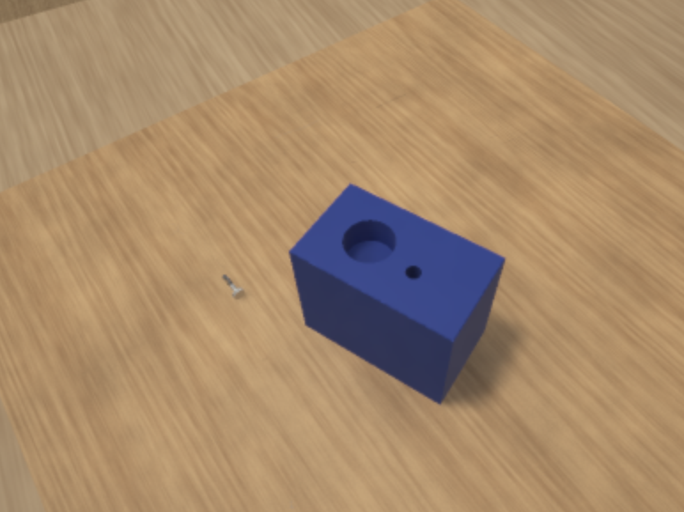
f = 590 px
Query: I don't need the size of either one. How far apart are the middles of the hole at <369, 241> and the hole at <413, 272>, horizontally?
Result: ~0.026 m
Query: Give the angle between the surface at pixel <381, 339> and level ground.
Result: ~90 degrees
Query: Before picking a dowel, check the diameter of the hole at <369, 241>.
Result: ~0.025 m
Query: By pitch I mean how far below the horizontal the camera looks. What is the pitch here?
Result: ~55 degrees
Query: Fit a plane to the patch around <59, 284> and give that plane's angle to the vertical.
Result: ~90 degrees
